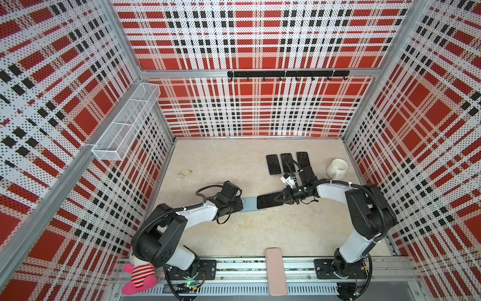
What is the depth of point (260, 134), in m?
1.282
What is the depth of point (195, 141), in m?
1.236
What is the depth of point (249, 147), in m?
1.175
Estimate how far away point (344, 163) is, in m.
0.991
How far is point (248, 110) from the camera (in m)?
1.129
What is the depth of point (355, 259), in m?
0.617
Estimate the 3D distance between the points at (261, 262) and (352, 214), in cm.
45.7
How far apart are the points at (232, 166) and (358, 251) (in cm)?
72.3
